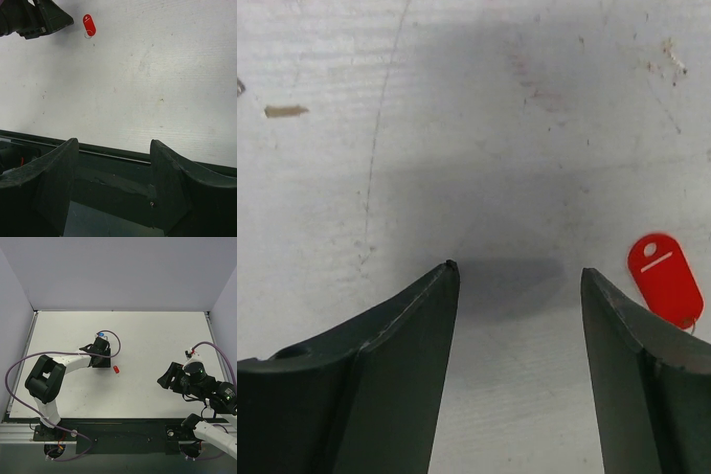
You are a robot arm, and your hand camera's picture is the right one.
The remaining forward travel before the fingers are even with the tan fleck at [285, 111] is 1 in.
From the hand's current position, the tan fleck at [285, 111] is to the left.
